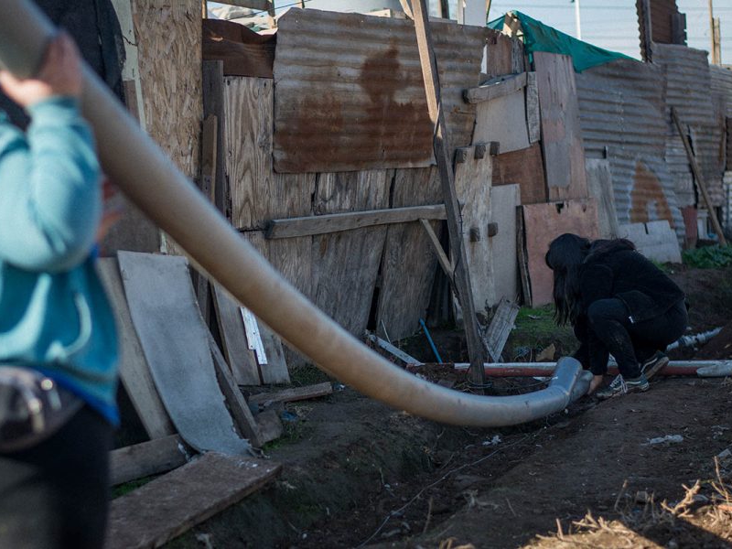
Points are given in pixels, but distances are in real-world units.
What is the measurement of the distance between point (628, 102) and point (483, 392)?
811cm

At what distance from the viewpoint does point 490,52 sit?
9999 millimetres

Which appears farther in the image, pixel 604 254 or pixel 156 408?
pixel 604 254

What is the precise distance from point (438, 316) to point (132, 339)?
468 centimetres

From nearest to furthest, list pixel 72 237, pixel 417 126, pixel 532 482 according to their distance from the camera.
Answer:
pixel 72 237, pixel 532 482, pixel 417 126

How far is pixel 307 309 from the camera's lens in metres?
2.57

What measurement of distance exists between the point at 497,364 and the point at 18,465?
6065mm

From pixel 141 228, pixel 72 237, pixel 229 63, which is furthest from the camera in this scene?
pixel 229 63

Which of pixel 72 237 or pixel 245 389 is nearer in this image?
pixel 72 237

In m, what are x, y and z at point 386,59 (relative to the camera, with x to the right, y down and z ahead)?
(0.19, -1.99, 7.70)

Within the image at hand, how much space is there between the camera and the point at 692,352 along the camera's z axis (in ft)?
29.4

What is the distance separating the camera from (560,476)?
184 inches

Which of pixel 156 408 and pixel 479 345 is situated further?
pixel 479 345

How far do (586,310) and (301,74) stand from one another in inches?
121

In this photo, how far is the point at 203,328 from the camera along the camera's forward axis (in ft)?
17.4

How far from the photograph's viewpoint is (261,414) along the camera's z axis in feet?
17.0

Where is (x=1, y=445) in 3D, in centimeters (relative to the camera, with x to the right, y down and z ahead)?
(-66, 31, 150)

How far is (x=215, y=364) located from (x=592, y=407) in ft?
10.1

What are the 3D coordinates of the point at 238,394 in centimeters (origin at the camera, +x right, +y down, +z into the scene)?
(-79, 74, 512)

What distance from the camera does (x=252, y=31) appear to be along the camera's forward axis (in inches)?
263

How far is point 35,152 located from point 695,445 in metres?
4.55

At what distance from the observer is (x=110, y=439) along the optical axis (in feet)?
5.71

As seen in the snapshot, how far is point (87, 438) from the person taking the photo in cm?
162
